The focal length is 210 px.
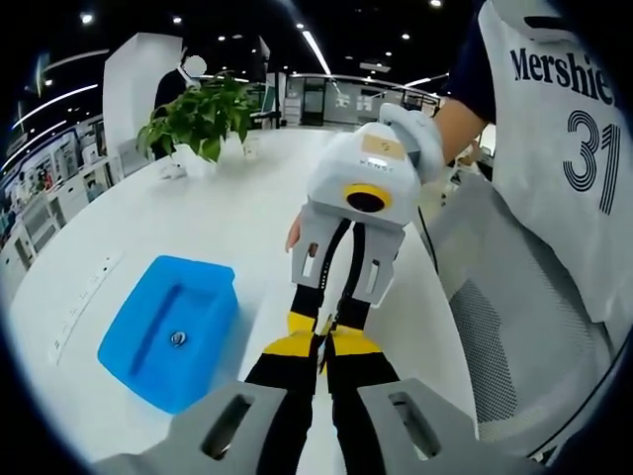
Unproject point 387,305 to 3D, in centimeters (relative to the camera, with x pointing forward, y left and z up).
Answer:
(24.9, -8.8, -8.6)

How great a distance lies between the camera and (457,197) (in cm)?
32.1

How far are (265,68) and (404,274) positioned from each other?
1.99 meters

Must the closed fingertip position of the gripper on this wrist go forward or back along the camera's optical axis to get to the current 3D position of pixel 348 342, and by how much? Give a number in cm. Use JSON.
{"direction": "back", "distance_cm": 1.9}

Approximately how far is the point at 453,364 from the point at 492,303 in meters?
0.12

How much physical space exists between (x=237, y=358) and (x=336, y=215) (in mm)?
175

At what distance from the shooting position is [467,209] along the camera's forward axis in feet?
0.98

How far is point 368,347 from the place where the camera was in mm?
87

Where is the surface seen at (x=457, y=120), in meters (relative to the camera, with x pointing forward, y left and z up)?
(0.180, -0.167, 0.143)

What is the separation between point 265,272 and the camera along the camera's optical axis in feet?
0.93

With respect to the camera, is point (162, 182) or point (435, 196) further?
point (435, 196)

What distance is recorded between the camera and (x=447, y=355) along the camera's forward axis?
0.18 meters

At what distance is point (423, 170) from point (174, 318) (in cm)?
30.2

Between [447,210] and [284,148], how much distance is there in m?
0.80

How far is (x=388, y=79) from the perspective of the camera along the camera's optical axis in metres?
4.57

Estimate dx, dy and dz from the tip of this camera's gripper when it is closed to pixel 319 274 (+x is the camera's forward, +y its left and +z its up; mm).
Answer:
(42, 3, 31)

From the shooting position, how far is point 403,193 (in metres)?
0.11

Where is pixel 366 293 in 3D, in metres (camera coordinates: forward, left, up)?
(0.151, -0.036, -0.041)

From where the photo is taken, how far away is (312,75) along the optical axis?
189.64 inches

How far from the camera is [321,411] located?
142mm

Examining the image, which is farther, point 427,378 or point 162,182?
point 162,182

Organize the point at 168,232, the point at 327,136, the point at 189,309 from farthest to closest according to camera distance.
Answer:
the point at 327,136
the point at 168,232
the point at 189,309

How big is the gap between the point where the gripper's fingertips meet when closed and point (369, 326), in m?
0.13

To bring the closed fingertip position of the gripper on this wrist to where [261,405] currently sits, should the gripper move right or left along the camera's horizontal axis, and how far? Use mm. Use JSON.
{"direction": "left", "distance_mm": 21}

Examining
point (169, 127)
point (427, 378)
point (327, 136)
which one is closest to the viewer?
point (427, 378)

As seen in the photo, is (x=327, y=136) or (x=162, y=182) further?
(x=327, y=136)

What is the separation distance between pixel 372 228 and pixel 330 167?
71 mm
